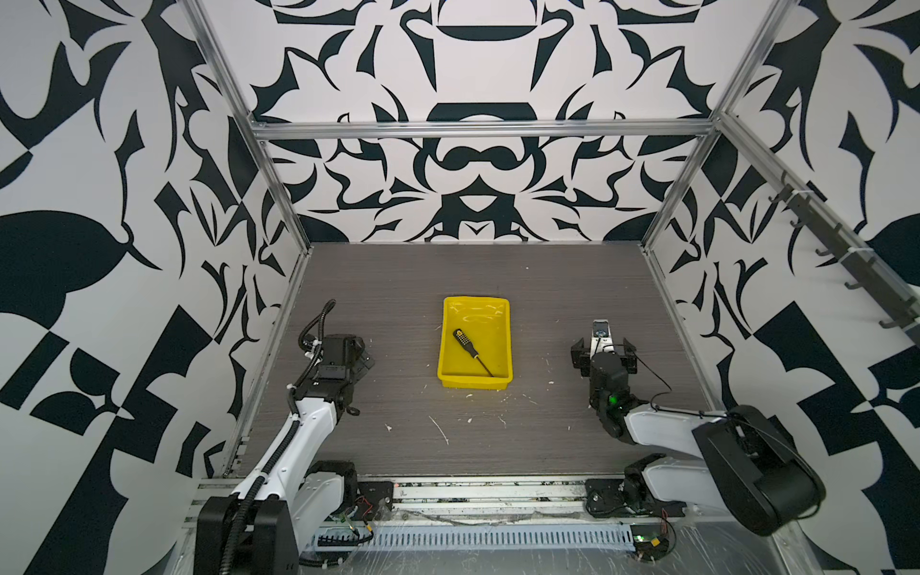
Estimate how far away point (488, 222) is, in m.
1.218
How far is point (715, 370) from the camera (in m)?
0.957
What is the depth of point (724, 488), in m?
0.457
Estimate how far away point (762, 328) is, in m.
0.811
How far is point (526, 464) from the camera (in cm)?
80.0
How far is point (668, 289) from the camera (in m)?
1.178
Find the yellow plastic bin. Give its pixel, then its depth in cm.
(475, 352), 95.8 cm
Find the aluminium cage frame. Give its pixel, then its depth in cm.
(823, 212), 65.9 cm
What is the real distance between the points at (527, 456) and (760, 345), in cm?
57.4
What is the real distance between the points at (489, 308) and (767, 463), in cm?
68.2
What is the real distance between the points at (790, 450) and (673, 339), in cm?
59.3
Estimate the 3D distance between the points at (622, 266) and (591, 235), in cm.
15.0
